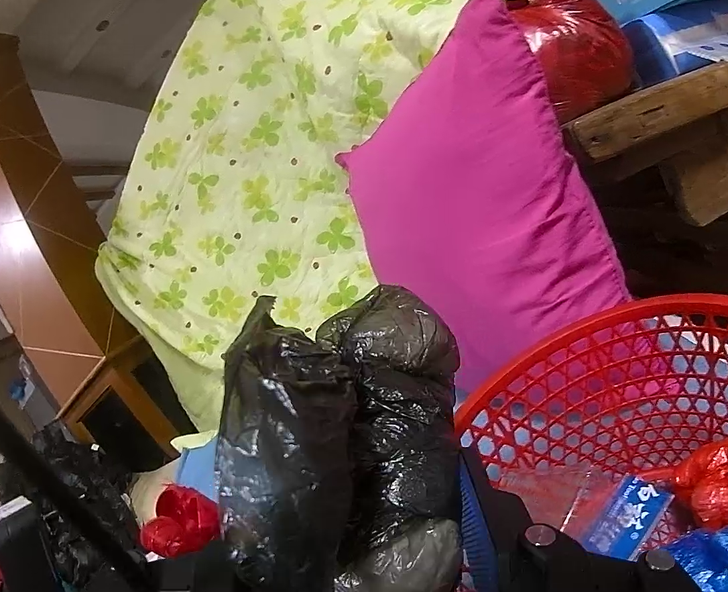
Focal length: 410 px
Estimate the camera's range to point 604,397.
A) 6.5 inches
B) 9.6 inches
C) 4.4 inches
D) 3.0 inches
=> B) 9.6 inches
I'm trying to figure out if point 348,587 or point 210,401 is closer to the camera. Which?
A) point 210,401
B) point 348,587
=> B) point 348,587
How far into the scene is point 457,148, counting from the camera?
A) 12.0 inches
B) 24.4 inches
C) 5.9 inches
D) 2.9 inches
=> A) 12.0 inches
Which sits closer to the camera, point 253,564 or point 186,296, in this frame?
A) point 253,564
B) point 186,296
=> A) point 253,564
